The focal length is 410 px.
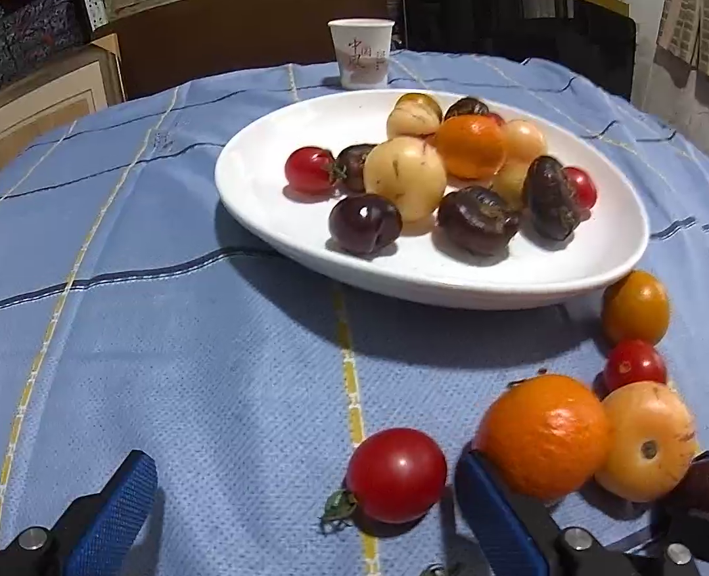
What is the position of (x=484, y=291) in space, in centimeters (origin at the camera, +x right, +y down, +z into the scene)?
(4.4, 0.0, 13.3)

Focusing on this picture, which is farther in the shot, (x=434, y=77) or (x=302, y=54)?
(x=302, y=54)

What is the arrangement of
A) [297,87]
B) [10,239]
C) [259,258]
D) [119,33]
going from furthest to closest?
[119,33], [297,87], [10,239], [259,258]

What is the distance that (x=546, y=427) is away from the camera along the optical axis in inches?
3.75

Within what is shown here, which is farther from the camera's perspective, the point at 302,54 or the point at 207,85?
the point at 302,54

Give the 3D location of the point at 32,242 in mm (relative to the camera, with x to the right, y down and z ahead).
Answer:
(-239, -45, 234)

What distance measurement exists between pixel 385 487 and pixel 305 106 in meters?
0.28

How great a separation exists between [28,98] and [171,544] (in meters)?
1.39

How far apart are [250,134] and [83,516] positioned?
238 millimetres

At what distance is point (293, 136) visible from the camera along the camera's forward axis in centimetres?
27.2

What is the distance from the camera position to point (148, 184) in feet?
0.91

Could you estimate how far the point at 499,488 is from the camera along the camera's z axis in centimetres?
8.7

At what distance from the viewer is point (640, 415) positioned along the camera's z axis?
10.5cm

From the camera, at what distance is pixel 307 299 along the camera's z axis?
7.16 inches

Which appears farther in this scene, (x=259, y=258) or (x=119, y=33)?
(x=119, y=33)

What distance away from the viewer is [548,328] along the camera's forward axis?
17.2cm

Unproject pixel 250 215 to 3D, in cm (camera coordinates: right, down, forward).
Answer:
(-4.4, -3.2, 16.8)

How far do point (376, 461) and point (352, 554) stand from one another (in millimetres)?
33

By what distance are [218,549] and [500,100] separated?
0.50 meters

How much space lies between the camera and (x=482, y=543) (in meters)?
0.09

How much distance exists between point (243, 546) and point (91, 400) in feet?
0.31

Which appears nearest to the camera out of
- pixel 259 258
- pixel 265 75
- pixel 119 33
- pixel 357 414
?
pixel 357 414

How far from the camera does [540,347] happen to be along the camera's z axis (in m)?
0.16
